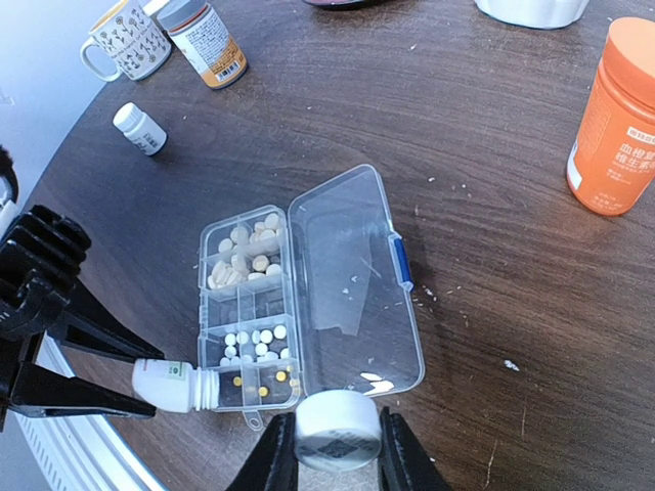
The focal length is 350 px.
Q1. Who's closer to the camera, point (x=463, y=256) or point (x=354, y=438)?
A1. point (x=354, y=438)

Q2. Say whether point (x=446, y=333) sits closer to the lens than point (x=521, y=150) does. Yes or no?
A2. yes

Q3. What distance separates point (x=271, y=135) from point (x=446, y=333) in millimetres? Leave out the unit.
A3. 210

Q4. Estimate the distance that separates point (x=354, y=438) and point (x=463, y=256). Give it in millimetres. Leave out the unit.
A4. 138

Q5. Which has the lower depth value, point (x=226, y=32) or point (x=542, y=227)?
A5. point (x=542, y=227)

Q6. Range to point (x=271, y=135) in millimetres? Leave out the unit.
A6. 284

